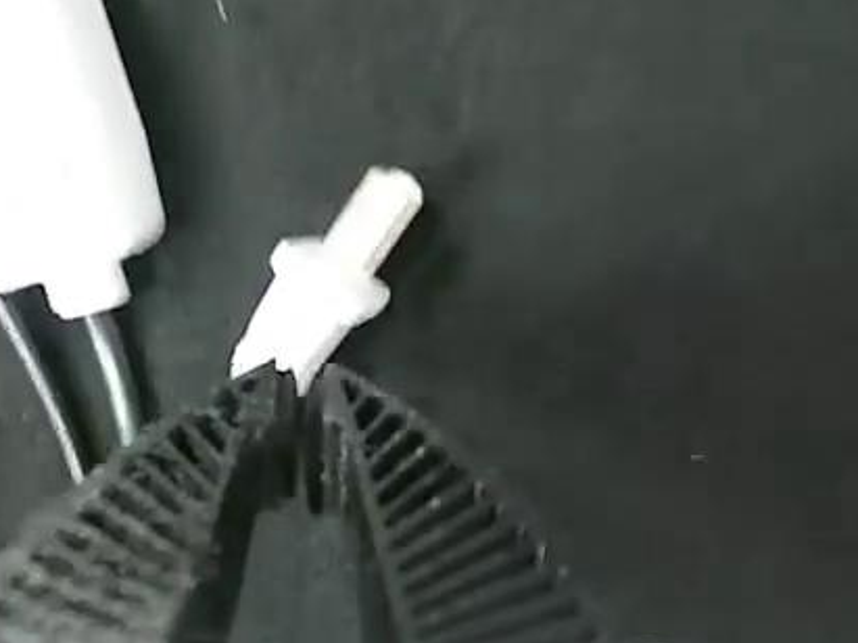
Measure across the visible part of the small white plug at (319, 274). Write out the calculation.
Real span ~ 1.9 cm
Edge pixels: (270, 255), (387, 300)
Apparent span = sqrt((387 - 270)**2 + (300 - 255)**2) = 125 px
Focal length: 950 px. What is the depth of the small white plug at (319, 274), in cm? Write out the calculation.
Distance from the camera = focal length * real span / apparent span = 950 * 1.9 / 125 = 14.4 cm
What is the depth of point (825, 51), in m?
0.132
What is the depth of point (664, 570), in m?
0.142
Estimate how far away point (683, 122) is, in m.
0.137
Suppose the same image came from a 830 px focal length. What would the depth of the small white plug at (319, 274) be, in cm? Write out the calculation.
Distance from the camera = focal length * real span / apparent span = 830 * 1.9 / 125 = 12.6 cm
